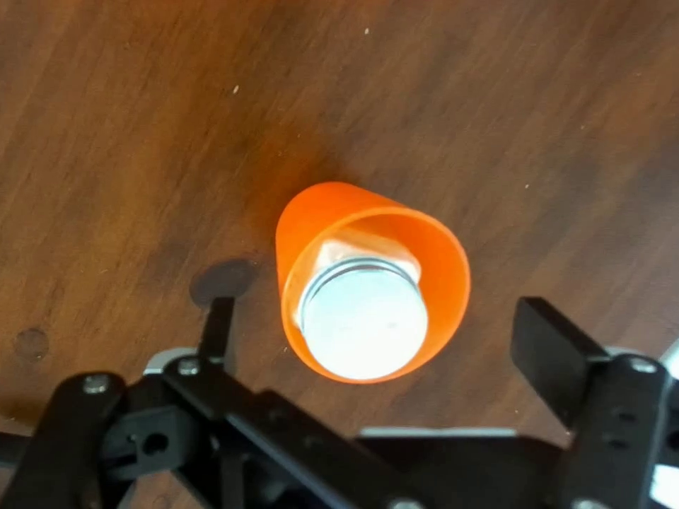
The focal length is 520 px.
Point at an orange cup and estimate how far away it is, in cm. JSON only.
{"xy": [393, 220], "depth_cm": 19.7}
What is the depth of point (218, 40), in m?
0.236
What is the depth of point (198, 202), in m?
0.265
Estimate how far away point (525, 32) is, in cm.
25.8
